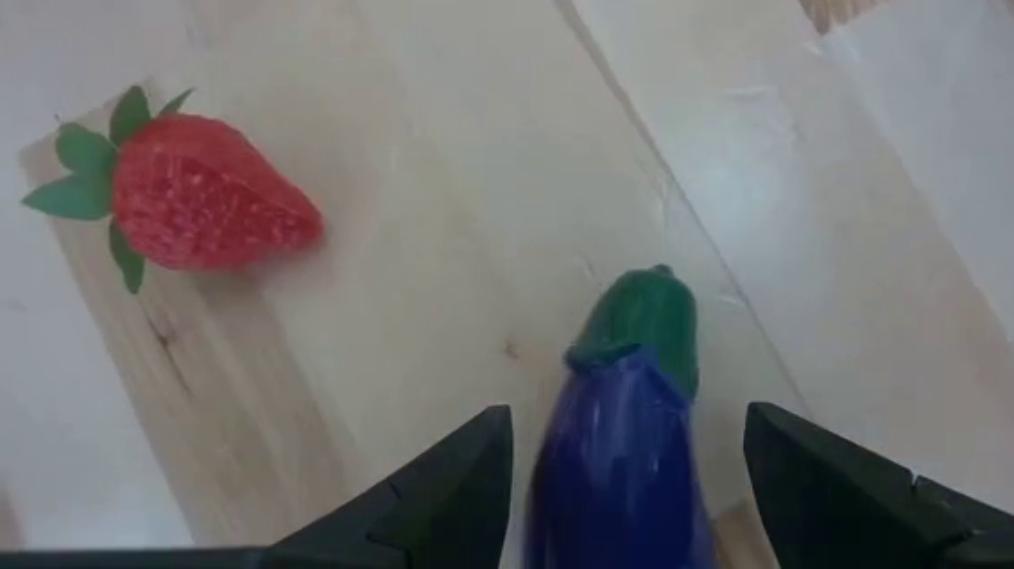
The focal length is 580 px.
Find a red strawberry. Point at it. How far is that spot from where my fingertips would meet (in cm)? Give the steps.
Where the fingertips would meet: pixel (634, 425), depth ~ 10.9 cm
Red strawberry: pixel (212, 213), depth ~ 11.3 cm
Ahead = object depth - fingertip depth = 11.3 - 10.9 = 0.4 cm
Right of the fingertips ~ -8.2 cm
Down from the fingertips ~ -4.1 cm
Straight-line distance = sqrt(ahead**2 + right**2 + down**2) = sqrt(0.4**2 + (-8.2)**2 + (-4.1)**2) = 9.2 cm
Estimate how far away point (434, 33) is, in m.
0.13
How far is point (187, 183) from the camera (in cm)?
11.0
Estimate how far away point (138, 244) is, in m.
0.11
